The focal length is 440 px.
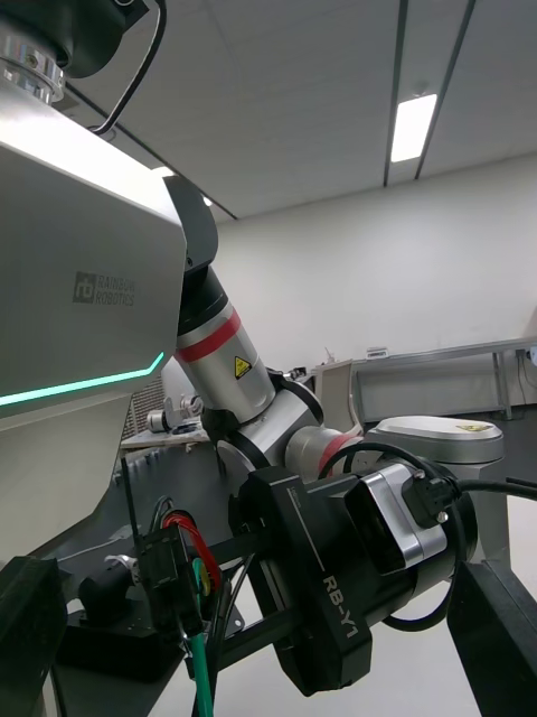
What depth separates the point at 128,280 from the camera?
0.877 feet

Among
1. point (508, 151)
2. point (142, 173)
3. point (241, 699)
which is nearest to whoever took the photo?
point (142, 173)

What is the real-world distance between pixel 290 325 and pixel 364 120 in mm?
2414

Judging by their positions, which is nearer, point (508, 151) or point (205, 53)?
point (205, 53)

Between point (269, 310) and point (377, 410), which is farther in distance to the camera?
point (269, 310)

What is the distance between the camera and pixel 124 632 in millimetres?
1709

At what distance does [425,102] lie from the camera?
11.088ft

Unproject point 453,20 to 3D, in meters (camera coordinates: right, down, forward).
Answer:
(1.125, -1.993, 2.559)

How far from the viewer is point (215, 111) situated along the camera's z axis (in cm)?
324.3

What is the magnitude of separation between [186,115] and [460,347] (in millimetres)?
3383

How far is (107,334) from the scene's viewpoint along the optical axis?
0.261 metres

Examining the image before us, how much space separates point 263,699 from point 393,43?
329.9 cm

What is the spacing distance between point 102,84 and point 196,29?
0.806 meters

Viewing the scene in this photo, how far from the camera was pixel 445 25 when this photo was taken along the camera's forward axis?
2.582m

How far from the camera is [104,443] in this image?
0.998ft

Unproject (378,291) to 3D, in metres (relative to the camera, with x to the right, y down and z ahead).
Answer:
(1.323, -0.771, 5.000)

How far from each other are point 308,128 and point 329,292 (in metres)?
1.994

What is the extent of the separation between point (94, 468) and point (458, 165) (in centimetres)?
530.8

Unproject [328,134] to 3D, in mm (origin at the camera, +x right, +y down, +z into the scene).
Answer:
(565, -1920, 3737)

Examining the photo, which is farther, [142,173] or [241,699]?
[241,699]

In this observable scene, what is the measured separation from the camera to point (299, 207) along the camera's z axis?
17.576 ft

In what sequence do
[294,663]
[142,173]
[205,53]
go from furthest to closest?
[205,53] → [142,173] → [294,663]

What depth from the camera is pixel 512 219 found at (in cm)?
454.2
